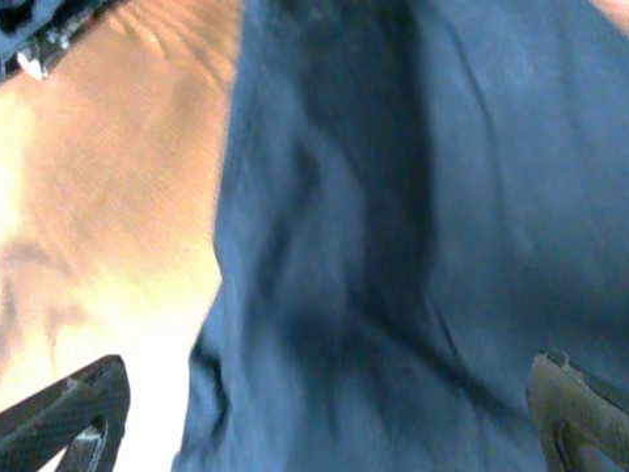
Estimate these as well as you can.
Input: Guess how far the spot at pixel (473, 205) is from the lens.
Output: Its depth is about 22.8 centimeters.
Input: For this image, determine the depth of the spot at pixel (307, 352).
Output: Depth: 24.2 centimeters.
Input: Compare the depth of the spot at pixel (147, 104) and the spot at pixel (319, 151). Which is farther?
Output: That's the spot at pixel (147, 104).
